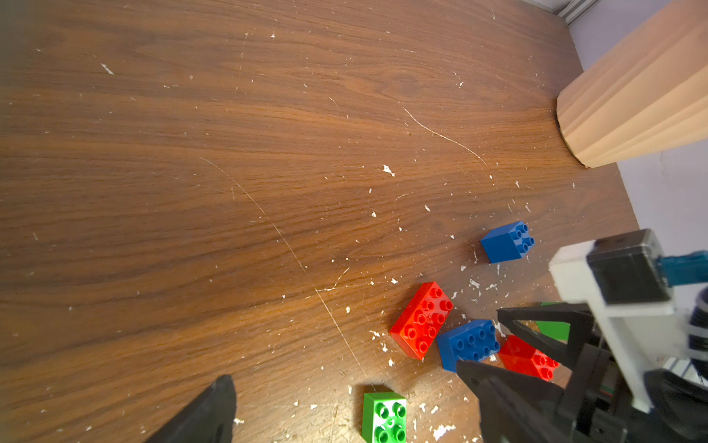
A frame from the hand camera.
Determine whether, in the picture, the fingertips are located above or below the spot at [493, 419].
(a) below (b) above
b
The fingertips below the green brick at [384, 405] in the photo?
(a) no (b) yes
a
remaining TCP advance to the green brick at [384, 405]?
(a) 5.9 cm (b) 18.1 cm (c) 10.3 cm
a
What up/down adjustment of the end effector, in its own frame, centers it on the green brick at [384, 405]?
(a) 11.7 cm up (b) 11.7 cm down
b
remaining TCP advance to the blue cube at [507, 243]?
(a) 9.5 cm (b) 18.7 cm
b
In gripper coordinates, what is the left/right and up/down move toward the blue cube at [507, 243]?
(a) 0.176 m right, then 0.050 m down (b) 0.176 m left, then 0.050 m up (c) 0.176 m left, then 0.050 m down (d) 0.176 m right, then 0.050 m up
a
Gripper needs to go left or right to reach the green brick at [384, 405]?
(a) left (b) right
b
